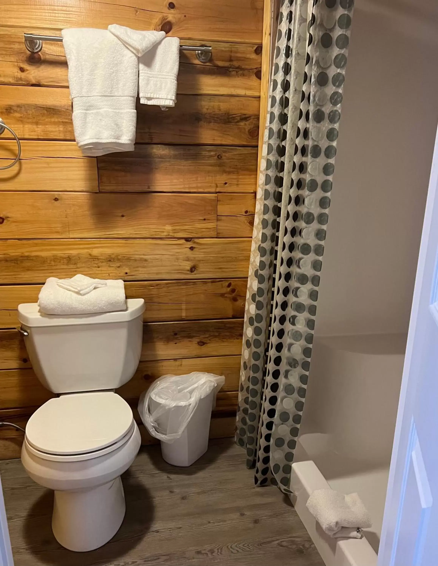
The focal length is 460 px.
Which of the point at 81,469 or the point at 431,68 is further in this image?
the point at 431,68

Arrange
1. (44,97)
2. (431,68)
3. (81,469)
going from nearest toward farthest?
(81,469) → (44,97) → (431,68)

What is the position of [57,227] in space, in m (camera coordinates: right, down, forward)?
(-0.69, -0.24, 1.97)

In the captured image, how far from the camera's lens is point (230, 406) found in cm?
236

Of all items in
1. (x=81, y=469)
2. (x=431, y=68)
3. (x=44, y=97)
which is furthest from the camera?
(x=431, y=68)

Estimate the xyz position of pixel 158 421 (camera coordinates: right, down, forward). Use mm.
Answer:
(-269, 614, 2041)

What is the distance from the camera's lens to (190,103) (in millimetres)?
1959

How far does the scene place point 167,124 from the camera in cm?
196

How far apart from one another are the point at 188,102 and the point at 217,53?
0.24 meters

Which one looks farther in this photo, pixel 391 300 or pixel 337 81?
pixel 391 300

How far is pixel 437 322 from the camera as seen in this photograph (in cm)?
63

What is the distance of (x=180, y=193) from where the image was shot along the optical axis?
2.04 metres

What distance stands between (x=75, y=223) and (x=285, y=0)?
1.20 m

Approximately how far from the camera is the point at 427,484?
627 millimetres

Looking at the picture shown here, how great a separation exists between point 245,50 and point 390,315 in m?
1.47

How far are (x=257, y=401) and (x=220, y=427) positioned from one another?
388 millimetres

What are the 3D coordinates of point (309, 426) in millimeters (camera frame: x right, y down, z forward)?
(414, 656, 2096)

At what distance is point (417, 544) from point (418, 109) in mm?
2072

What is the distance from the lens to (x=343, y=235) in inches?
88.8

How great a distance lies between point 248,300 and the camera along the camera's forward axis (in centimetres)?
209

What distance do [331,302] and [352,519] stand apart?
106cm

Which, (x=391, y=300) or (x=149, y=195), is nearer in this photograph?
(x=149, y=195)

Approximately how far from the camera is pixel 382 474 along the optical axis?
1.94m
